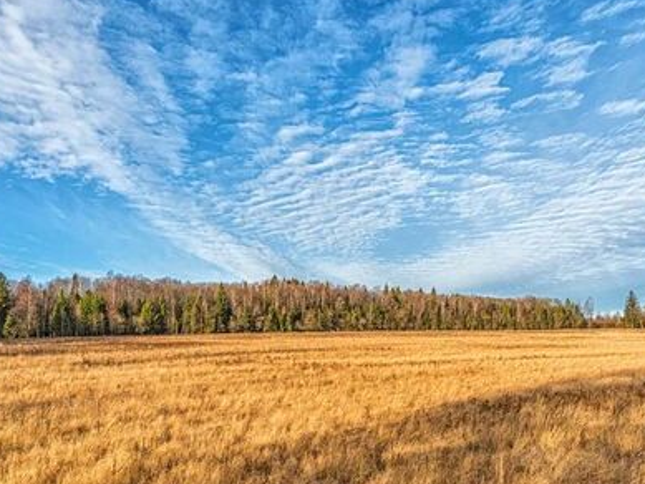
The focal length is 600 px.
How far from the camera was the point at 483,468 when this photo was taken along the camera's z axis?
749 centimetres

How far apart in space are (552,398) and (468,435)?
545cm

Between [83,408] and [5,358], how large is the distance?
24.2 meters

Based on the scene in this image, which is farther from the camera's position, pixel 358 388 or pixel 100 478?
pixel 358 388

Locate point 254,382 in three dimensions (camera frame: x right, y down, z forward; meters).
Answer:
(-2.14, 4.40, 18.83)

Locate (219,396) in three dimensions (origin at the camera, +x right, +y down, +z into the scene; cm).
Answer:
(-252, 379, 1464)

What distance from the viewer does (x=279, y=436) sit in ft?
30.2

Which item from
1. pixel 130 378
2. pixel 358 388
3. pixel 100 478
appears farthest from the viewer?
pixel 130 378

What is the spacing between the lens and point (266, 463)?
7743 mm

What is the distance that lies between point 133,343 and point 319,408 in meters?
48.7

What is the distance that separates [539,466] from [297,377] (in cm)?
1390

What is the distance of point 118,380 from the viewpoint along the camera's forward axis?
19.5 meters

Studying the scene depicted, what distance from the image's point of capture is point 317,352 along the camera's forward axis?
40611mm

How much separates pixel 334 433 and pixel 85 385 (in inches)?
441

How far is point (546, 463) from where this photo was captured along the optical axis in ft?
25.2

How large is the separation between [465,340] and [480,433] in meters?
57.8

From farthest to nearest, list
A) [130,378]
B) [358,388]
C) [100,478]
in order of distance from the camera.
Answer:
[130,378]
[358,388]
[100,478]

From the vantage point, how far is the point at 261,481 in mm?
6814

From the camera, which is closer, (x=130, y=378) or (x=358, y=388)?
(x=358, y=388)

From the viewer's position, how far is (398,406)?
489 inches

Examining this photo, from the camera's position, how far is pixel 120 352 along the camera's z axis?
133 feet

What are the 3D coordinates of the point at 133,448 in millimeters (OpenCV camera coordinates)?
(-2670, 2916, 8398)
